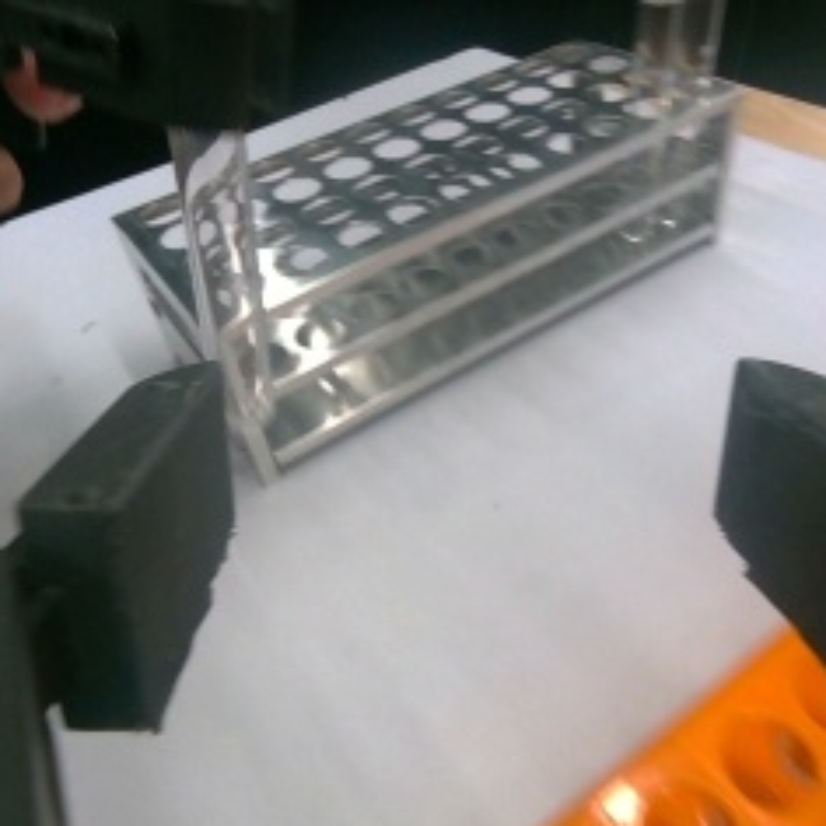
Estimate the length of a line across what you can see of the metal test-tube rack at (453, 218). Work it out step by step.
True size ≈ 11.4 cm
Opposite edges: (397, 109), (519, 334)
Size in pixels = √((519 − 397)² + (334 − 109)²) = 256 px
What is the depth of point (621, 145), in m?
0.292
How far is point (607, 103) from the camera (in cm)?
31.9
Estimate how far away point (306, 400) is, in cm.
27.9
